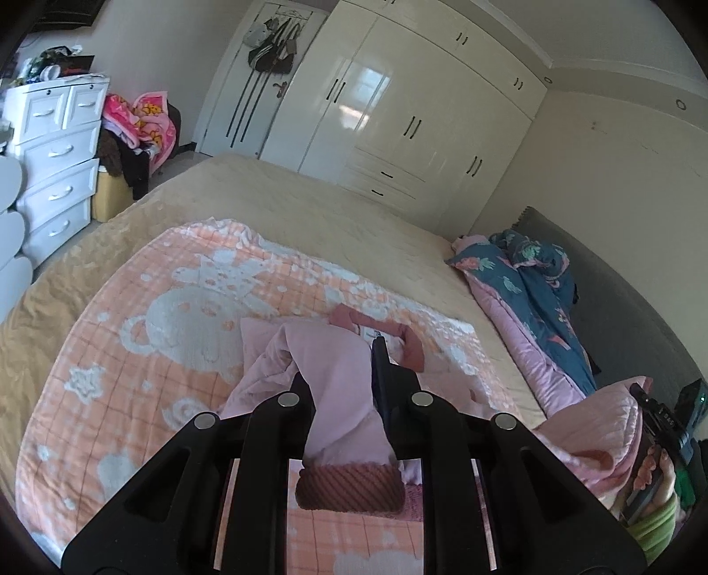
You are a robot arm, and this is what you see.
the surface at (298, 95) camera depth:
202.9cm
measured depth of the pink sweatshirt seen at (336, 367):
9.8cm
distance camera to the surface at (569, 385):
69.7cm
